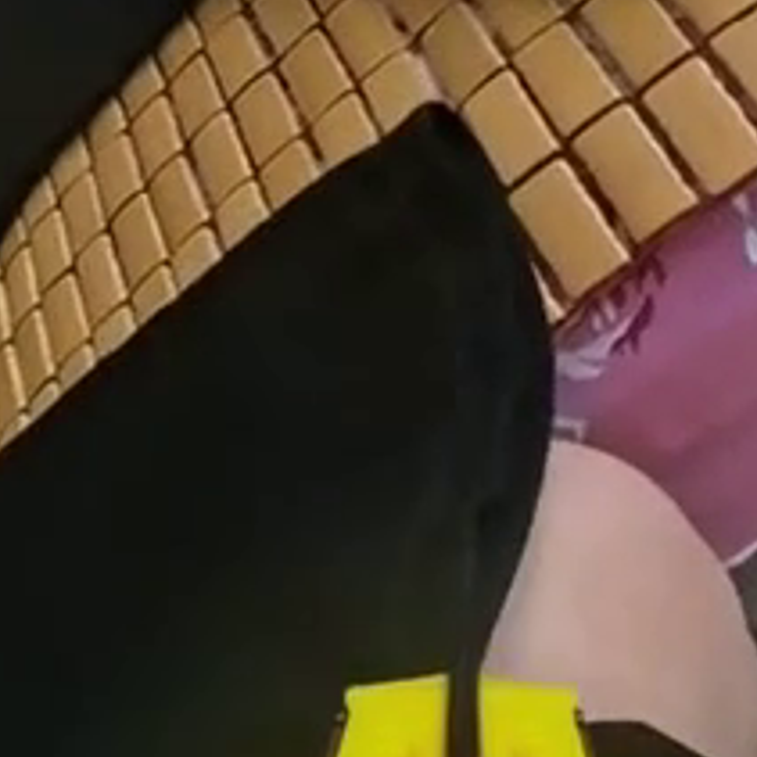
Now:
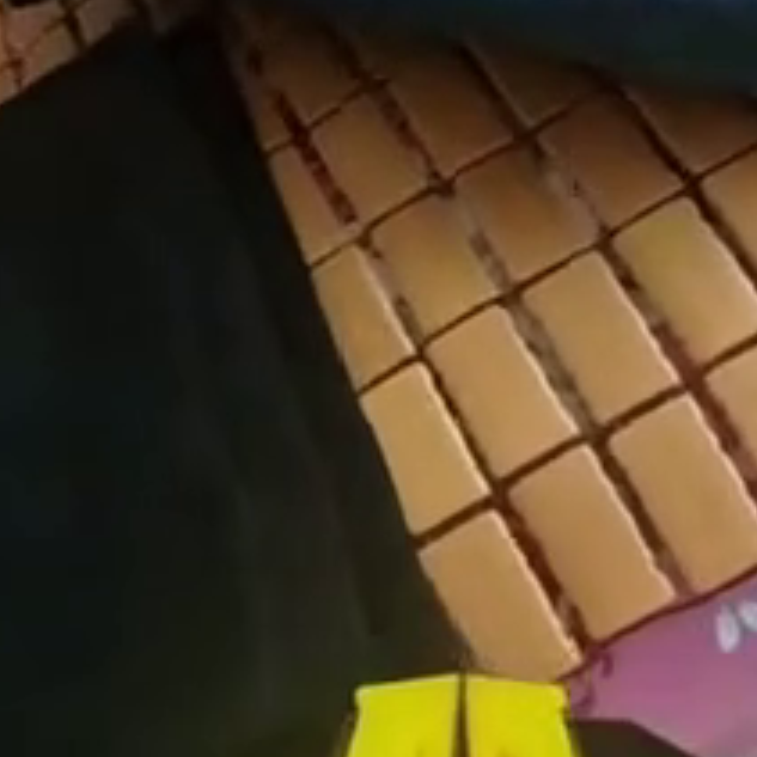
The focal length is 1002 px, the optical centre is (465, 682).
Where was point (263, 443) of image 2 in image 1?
[395, 140]
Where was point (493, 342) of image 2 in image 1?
[560, 46]
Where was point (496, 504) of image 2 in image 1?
[564, 154]
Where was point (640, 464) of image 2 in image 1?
[667, 111]
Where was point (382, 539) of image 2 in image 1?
[481, 191]
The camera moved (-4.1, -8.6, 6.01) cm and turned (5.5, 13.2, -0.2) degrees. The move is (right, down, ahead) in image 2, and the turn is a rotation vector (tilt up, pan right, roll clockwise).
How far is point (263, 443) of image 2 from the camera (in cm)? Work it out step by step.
Same point in image 1: (395, 140)
Lens distortion: too large to triangulate
Depth: about 23.2 cm
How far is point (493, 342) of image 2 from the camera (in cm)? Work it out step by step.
Same point in image 1: (560, 46)
Lens distortion: too large to triangulate
Depth: about 22.2 cm
